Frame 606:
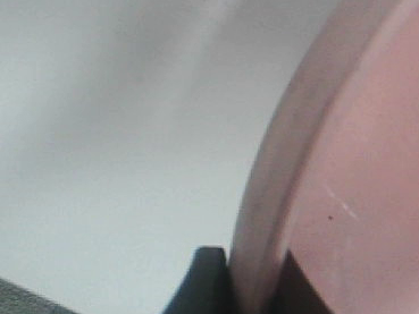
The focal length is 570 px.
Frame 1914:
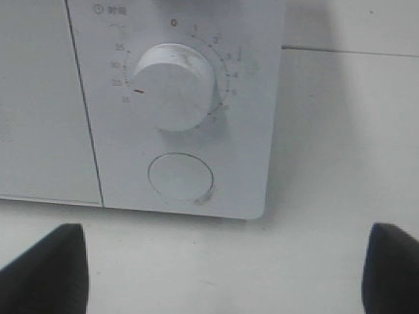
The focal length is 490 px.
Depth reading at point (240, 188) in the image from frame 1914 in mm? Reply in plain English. 266mm or so.
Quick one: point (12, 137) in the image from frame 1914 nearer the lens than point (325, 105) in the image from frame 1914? yes
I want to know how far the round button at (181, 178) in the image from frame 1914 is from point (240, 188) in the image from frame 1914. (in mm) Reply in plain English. About 33mm, straight-line.
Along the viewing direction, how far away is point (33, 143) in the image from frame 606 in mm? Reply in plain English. It's about 201mm away.
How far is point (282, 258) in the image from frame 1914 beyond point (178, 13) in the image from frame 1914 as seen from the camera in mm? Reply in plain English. Just about 77mm.
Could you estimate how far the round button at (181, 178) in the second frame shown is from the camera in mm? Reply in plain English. About 265mm from the camera.
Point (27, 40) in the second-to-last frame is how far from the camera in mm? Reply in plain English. I'd say 188mm.
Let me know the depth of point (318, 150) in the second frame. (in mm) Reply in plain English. About 362mm.
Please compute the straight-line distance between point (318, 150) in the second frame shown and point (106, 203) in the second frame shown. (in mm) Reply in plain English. Best guess: 163mm.
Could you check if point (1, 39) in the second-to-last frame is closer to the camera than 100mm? no
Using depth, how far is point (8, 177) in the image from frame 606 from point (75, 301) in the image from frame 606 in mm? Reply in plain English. Just about 60mm.
